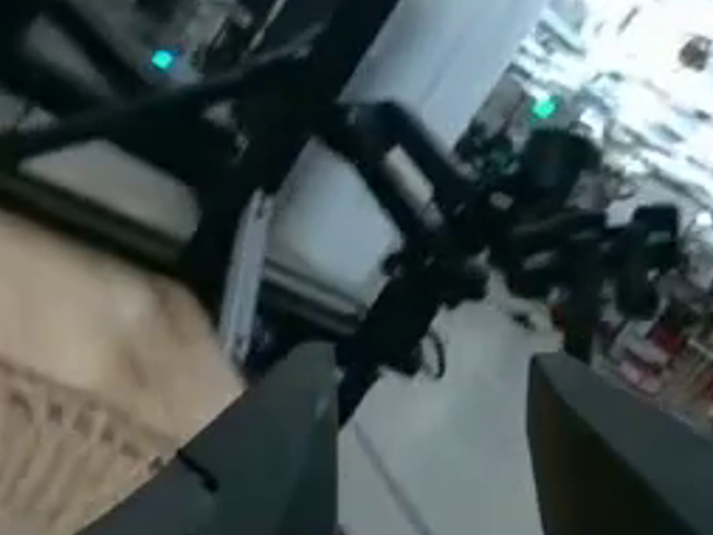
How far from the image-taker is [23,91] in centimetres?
106.9

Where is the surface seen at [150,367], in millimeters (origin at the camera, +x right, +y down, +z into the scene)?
(-147, 71, 656)

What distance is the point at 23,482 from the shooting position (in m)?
0.388

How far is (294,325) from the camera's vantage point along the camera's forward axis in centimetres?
93.7

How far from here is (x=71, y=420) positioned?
1.448ft

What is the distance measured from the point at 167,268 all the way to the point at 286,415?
0.766 metres

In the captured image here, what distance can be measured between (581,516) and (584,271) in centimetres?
78.9

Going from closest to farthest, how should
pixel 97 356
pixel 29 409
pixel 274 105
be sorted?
pixel 29 409 → pixel 97 356 → pixel 274 105

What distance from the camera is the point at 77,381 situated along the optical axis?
0.578 m

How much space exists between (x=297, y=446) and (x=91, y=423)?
39.6 cm

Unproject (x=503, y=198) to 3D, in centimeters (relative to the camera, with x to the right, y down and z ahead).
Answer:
(14.6, -7.0, 91.2)

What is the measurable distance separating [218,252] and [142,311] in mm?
137

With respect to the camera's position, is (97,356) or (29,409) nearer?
(29,409)

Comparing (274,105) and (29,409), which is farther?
(274,105)

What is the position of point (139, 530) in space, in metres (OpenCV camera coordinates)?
(-0.015, 0.018, 0.065)

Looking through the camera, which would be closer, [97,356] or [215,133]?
[97,356]

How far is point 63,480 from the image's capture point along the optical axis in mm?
406

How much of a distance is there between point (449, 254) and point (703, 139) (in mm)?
3899

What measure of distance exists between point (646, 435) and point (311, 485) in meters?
0.031

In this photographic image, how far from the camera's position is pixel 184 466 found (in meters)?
0.074

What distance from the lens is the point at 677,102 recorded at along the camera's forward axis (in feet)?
14.672

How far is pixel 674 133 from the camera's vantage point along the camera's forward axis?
4484 millimetres

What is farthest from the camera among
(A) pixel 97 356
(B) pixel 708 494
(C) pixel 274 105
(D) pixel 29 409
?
(C) pixel 274 105
